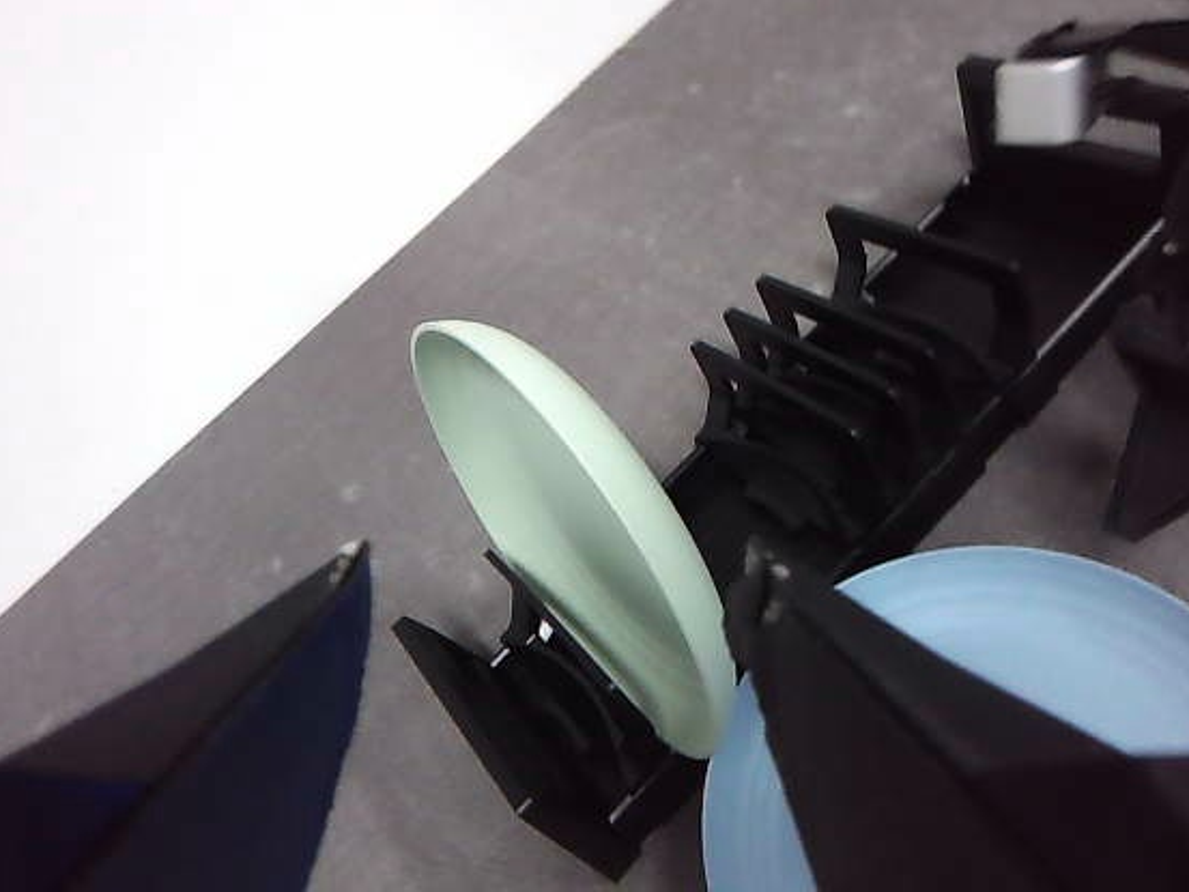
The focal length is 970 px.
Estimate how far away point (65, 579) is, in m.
0.75
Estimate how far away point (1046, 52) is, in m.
0.34
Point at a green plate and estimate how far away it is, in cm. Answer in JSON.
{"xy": [572, 506], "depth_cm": 43.4}
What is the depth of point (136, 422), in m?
0.77
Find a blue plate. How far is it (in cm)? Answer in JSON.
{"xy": [1069, 632], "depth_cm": 37.7}
